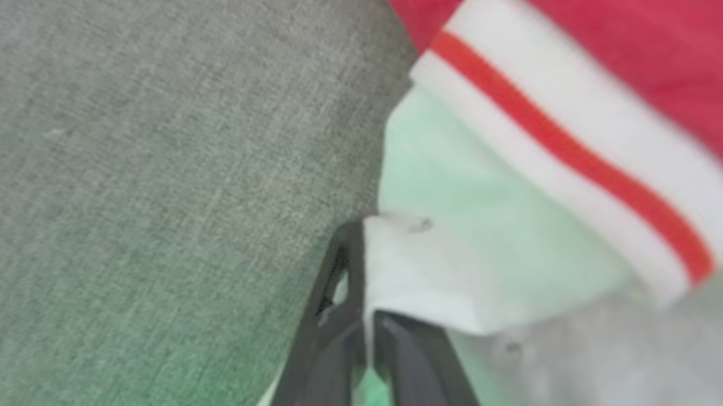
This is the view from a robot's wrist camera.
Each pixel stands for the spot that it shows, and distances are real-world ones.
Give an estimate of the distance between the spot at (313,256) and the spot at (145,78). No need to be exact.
about 6 centimeters
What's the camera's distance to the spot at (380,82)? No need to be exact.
about 11 centimeters
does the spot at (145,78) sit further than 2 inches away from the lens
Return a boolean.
true
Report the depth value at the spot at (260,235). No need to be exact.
about 11 centimeters
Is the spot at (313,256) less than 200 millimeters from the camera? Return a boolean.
true
